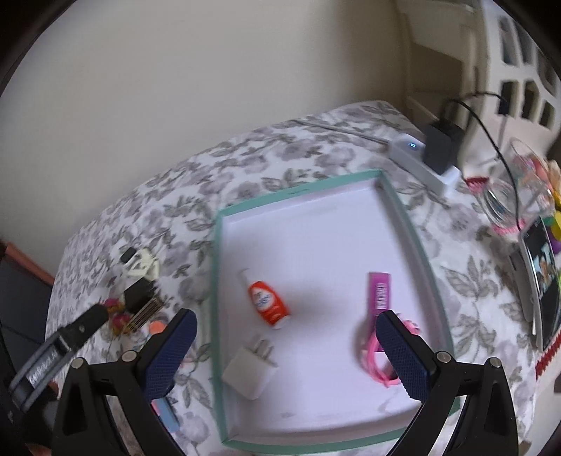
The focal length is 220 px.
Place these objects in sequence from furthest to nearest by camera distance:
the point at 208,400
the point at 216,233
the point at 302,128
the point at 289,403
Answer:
the point at 302,128 > the point at 216,233 > the point at 208,400 > the point at 289,403

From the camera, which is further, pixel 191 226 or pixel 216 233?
pixel 191 226

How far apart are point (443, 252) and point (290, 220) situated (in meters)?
0.198

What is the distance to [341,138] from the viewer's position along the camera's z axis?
34.3cm

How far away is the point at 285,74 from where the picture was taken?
351 mm

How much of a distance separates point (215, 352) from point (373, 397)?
167 millimetres

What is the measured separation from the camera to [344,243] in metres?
0.243

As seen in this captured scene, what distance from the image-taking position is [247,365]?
0.180m

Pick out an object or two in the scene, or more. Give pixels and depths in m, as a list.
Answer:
- white plug (250, 372): 0.176 m
- orange glue bottle (268, 305): 0.211 m
- purple stick (380, 296): 0.192 m
- tray (215, 267): 0.249 m
- pink watch (379, 358): 0.173 m

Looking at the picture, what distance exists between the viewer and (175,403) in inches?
7.78

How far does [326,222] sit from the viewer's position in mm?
265

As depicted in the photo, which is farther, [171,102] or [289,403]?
[171,102]

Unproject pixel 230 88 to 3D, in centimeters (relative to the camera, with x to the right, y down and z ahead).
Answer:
(-11.4, -33.8, 36.0)

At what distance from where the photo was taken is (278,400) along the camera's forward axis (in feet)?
0.585

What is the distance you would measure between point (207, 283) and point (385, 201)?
0.260 metres

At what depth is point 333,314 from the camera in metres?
0.209

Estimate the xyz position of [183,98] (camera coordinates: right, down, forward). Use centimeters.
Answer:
(-22.3, -32.7, 35.4)

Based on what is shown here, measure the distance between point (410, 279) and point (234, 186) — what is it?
0.986 ft
